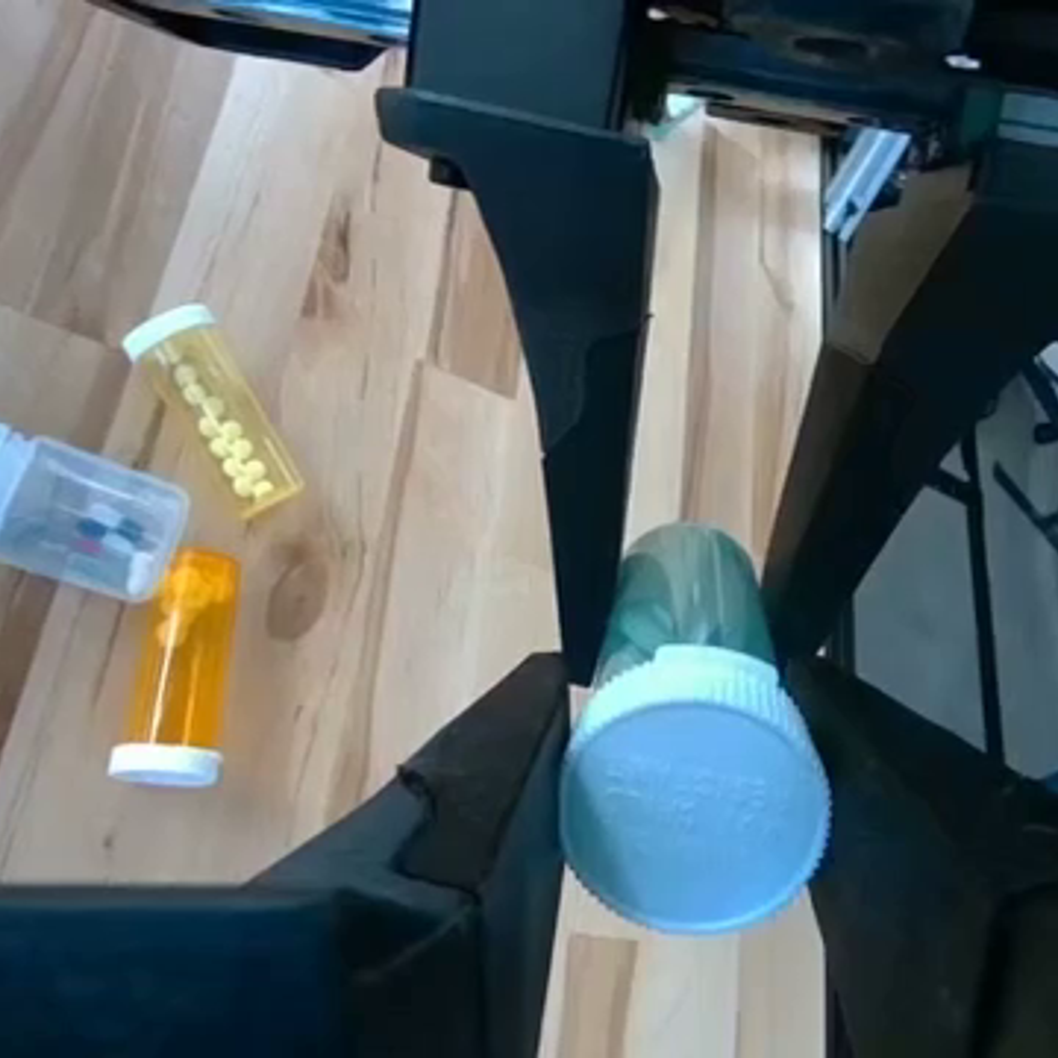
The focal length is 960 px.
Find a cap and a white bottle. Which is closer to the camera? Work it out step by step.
Cap: pixel (695, 783), depth ≈ 8.6 cm
White bottle: pixel (66, 515), depth ≈ 24.6 cm
Depths: 8.6 < 24.6
Answer: cap
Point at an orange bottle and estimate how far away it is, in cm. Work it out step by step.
Position in the image: (166, 753)
Endpoints: (162, 782), (187, 549)
Span in pixels = √((187 - 162)² + (782 - 549)²) = 234 px
Real span ≈ 6.4 cm
Depth = focal length · real span / span in pixels = 960 · 6.4 / 234 = 26.3 cm
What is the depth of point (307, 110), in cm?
35.3
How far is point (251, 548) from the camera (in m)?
0.30
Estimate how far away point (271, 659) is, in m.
0.29
